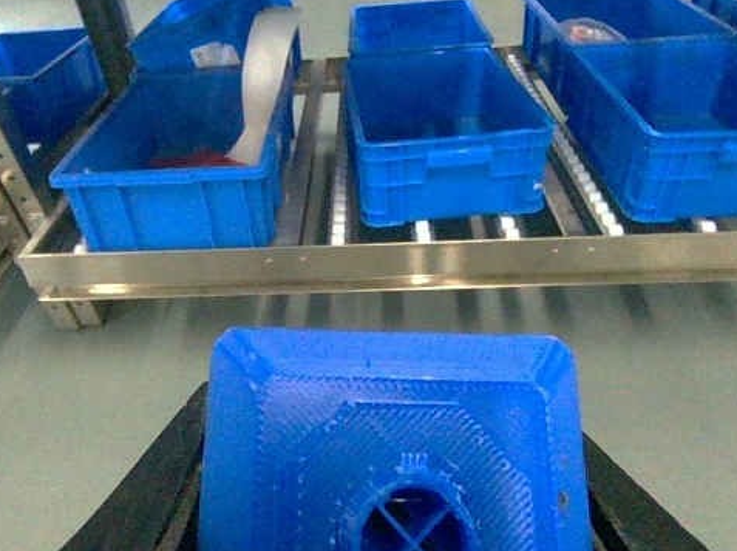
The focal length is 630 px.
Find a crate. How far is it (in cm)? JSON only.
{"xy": [442, 125], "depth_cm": 140.7}
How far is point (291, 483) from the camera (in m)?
0.07
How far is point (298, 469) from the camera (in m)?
0.07
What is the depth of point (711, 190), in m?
1.00
